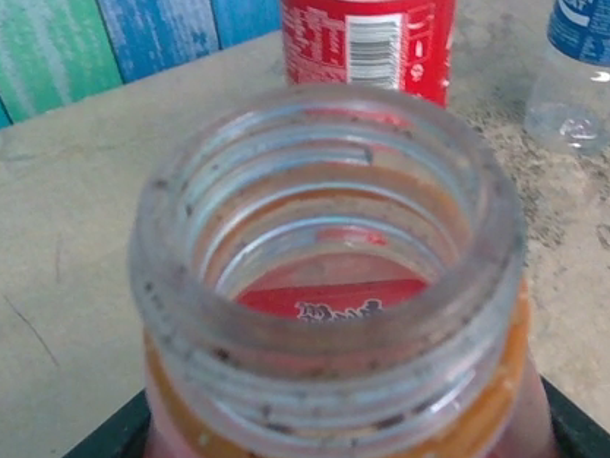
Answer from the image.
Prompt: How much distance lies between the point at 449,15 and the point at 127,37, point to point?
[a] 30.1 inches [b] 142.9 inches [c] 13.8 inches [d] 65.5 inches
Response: c

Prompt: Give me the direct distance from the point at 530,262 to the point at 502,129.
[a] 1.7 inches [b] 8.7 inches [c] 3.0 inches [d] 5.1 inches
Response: d

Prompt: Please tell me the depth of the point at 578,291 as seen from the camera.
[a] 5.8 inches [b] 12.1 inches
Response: b

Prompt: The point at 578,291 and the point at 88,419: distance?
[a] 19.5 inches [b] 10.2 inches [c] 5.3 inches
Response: b

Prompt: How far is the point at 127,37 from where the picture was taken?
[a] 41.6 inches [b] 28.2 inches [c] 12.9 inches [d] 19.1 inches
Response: d

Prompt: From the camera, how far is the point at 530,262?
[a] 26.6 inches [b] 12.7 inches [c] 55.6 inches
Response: b

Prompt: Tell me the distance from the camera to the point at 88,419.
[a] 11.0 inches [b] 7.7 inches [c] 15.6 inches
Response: a

